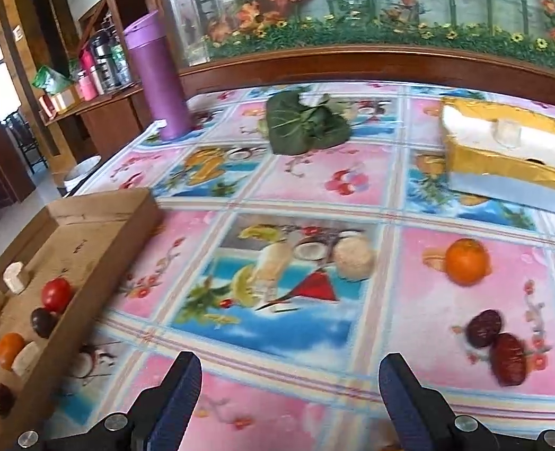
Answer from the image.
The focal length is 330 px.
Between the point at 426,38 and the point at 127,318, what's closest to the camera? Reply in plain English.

The point at 127,318 is closer to the camera.

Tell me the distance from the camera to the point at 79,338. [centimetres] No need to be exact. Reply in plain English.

Maybe 20 cm.

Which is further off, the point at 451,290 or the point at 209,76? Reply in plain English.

Farther: the point at 209,76

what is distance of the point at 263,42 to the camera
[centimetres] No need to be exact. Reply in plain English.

Estimated at 122 cm.

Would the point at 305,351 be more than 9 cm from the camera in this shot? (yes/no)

yes

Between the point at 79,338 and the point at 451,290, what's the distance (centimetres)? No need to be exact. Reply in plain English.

27 cm

